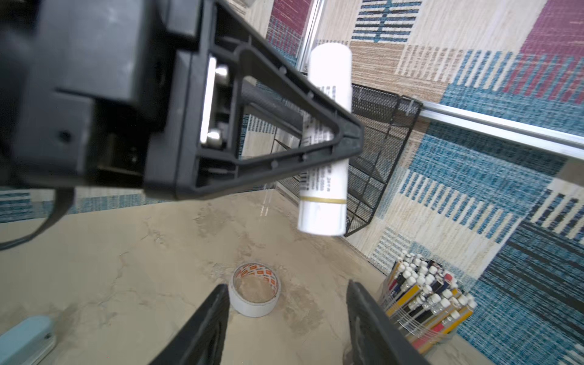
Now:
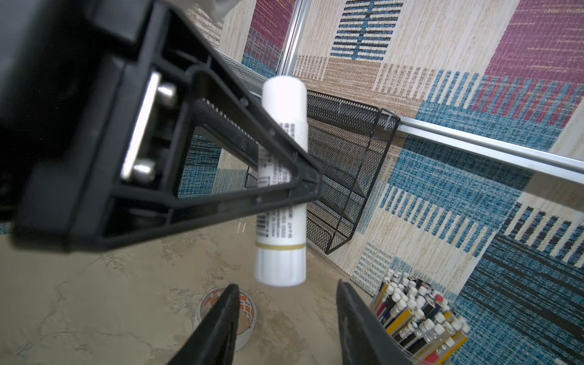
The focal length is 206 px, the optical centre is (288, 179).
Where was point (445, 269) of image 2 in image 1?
[465, 255]
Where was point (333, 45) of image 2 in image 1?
[355, 27]
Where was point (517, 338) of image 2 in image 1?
[537, 323]
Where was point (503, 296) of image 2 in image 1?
[525, 282]
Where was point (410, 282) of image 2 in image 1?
[421, 262]
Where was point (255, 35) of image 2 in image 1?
[276, 23]
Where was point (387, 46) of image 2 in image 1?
[412, 26]
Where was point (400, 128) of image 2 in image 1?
[422, 113]
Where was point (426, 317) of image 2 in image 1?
[434, 292]
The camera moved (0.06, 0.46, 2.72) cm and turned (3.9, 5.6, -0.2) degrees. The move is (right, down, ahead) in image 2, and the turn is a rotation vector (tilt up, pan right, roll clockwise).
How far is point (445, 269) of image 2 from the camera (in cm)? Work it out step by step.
Same point in image 1: (465, 255)
Lens distortion: small
Without the rotation = (465, 255) rotated by (-3.9, -5.6, 0.2) degrees = (436, 266)
Disparity in x = 436 - 445 = -9 px, too small to triangulate
Depth ≈ 43.9 cm
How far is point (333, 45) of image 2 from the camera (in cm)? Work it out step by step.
Same point in image 1: (355, 27)
Lens distortion: small, but non-square pixels can throw off triangulation
Depth ≈ 59.0 cm
